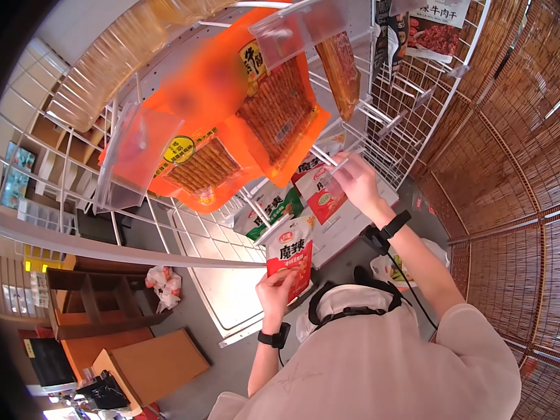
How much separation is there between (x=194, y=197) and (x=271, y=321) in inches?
12.52

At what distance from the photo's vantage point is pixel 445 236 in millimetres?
1173

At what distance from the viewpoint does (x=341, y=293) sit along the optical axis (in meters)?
0.518

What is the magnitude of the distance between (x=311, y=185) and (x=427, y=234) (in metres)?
1.313

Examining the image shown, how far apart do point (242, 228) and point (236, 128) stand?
0.247m

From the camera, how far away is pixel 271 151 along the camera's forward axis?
0.324 metres

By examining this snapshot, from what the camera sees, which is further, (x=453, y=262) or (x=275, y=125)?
(x=453, y=262)

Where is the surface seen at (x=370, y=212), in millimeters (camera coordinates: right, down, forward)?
(177, 5, 398)

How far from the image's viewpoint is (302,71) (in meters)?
0.288

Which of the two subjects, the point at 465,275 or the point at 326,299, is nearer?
the point at 326,299

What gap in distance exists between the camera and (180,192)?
0.948 ft

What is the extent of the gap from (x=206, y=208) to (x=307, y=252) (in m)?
0.307

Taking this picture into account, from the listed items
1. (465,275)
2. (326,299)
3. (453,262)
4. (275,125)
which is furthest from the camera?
(453,262)

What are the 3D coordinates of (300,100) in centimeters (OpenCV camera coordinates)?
(3.0, -18.0, 32.1)

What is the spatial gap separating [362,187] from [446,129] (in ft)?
2.591

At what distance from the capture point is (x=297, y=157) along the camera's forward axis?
0.371 m

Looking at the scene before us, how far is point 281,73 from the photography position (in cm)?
25.2

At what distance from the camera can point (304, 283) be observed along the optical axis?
0.581 m

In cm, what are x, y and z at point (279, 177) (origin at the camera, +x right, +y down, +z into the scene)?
(-0.1, -5.5, 36.8)

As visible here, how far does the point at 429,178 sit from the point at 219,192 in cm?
132.3

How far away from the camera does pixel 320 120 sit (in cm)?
37.6

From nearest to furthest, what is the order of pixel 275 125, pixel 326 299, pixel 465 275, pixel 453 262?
pixel 275 125 < pixel 326 299 < pixel 465 275 < pixel 453 262
